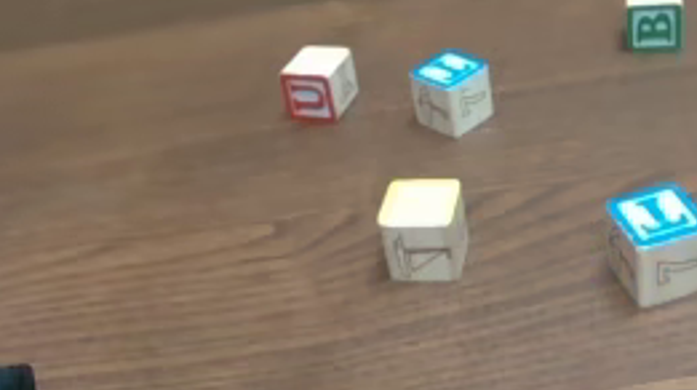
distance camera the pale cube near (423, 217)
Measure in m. Estimated at 0.338 meters.
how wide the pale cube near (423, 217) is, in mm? About 32 millimeters, judging by the image.
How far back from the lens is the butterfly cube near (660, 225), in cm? It's about 31.4 centimeters away.
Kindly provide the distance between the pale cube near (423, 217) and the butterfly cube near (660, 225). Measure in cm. Straight line: 8.9 centimeters.
